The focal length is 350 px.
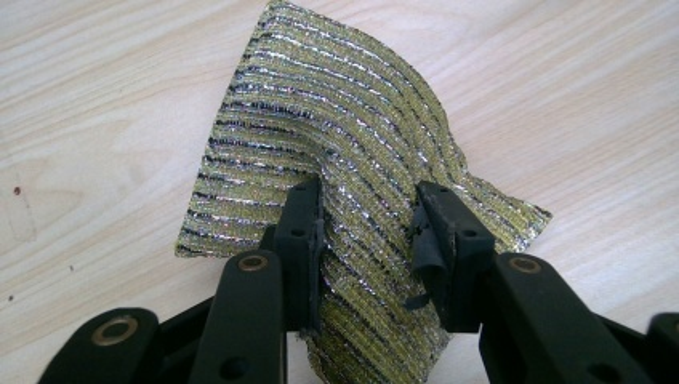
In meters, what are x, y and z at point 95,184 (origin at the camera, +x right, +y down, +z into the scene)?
(-0.107, -0.003, 0.151)

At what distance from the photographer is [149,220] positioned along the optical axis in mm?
147

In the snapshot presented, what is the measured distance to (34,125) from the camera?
0.512 feet

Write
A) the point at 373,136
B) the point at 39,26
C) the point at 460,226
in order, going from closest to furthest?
1. the point at 460,226
2. the point at 373,136
3. the point at 39,26

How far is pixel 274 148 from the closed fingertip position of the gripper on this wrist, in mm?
38

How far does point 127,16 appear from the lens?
6.37 inches

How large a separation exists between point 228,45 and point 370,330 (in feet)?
0.45

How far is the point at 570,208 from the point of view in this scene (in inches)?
5.53

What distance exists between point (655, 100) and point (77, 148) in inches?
9.87

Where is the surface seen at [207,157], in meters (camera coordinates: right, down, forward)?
(-0.045, -0.012, 0.117)

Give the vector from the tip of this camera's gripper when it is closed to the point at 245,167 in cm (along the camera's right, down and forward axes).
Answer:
(-4.1, -1.6, 0.3)

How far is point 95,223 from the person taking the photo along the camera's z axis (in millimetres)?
148

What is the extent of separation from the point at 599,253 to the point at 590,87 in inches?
2.78

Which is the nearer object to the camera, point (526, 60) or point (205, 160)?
point (205, 160)

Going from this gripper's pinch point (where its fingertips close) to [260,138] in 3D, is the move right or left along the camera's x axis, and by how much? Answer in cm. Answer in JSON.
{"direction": "left", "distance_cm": 3.6}

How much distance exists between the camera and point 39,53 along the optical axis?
0.528 ft

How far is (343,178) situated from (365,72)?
0.135 ft

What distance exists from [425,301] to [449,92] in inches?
3.77

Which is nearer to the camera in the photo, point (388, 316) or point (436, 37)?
point (388, 316)

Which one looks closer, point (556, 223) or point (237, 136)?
point (237, 136)

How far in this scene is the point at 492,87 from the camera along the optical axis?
0.15 meters

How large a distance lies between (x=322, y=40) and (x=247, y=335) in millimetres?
101

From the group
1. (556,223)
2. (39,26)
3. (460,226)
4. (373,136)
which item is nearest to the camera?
(460,226)

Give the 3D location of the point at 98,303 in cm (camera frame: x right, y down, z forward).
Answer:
(-10.0, 4.6, 14.2)

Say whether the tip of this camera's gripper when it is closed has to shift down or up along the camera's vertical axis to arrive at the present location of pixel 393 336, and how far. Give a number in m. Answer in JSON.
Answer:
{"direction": "down", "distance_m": 0.032}

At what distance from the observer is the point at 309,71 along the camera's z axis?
0.12 metres

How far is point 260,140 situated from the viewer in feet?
0.38
